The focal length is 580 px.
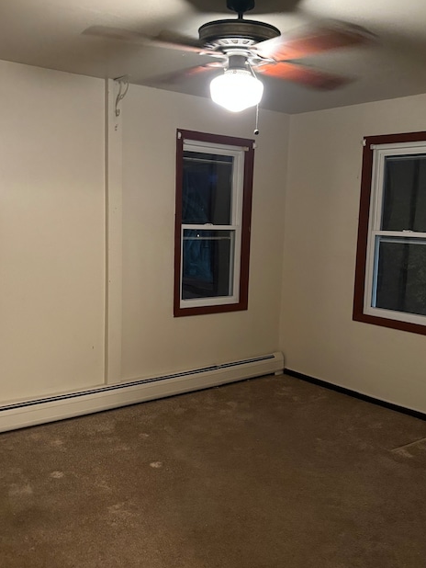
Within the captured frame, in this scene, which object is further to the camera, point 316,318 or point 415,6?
point 316,318

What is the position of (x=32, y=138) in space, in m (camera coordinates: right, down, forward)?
(-1.26, -1.02, 4.10)

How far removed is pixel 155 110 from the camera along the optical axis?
4683 mm

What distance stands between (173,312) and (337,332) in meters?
1.50

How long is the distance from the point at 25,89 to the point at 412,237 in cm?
314

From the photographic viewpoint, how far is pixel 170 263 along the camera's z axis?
4.91 m

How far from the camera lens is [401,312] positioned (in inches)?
190

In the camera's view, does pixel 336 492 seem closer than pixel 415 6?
No

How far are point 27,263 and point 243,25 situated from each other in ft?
7.66

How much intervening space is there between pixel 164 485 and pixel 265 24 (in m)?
2.52

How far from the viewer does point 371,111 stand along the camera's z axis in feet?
15.8

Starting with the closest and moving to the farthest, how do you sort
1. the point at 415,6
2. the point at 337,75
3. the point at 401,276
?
the point at 415,6, the point at 337,75, the point at 401,276

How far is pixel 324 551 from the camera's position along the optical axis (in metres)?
2.78

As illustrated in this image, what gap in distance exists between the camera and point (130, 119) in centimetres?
454

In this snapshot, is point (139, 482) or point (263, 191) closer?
point (139, 482)

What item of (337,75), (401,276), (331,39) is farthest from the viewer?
(401,276)

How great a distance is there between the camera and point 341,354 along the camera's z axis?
17.1 feet

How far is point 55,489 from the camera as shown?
10.8 ft

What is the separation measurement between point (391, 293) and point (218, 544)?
9.35 feet

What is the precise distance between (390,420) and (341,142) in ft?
7.86

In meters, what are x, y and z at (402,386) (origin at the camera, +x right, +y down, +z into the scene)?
(1.55, 0.84, 4.71)

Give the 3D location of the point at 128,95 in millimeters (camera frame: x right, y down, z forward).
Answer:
(-647, -1453, 4510)

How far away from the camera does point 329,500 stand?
3.26m
